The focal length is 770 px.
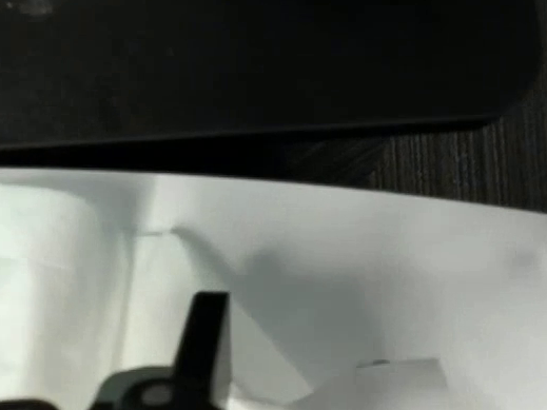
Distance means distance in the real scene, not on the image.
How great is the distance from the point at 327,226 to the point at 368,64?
0.044m

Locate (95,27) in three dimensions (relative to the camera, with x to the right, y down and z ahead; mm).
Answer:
(-46, -45, 201)

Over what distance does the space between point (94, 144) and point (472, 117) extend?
99 millimetres

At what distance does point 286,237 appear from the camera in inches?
7.89

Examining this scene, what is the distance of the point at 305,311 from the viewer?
19.9cm

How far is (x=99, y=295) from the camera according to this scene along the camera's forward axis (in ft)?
0.637

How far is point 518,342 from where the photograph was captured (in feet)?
0.661

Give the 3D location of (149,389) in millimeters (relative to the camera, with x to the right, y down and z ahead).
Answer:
(-19, 28, 115)

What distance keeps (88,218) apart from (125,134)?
0.023 meters

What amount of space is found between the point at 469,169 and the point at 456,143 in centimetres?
3.7

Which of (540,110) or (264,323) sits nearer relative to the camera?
(264,323)

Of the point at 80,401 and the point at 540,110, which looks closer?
the point at 80,401

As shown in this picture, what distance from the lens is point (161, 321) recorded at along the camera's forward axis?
0.195m

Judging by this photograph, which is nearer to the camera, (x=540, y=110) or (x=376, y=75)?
(x=376, y=75)

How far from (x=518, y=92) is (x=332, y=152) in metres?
0.052

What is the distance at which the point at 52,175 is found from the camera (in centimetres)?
19.7

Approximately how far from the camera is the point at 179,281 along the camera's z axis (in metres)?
0.197

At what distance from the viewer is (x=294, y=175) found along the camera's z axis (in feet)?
0.681

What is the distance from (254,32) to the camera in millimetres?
204

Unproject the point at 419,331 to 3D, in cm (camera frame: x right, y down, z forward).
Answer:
(3.8, 3.3, 20.0)

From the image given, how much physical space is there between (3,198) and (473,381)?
12.9 cm
